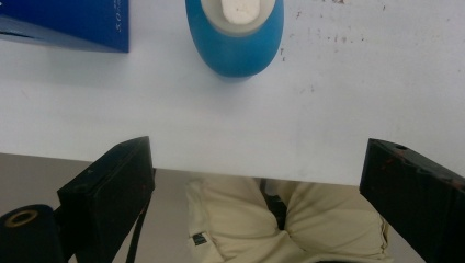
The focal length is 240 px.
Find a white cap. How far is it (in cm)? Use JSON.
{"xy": [239, 10], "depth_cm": 9.2}
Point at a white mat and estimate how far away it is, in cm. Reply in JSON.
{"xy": [329, 110], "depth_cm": 30.6}
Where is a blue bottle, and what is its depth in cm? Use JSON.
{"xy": [236, 46], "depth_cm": 11.8}
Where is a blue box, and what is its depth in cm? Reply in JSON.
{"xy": [66, 21], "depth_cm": 16.9}
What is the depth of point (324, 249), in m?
0.459
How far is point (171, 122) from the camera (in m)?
0.301
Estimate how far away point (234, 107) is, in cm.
30.1
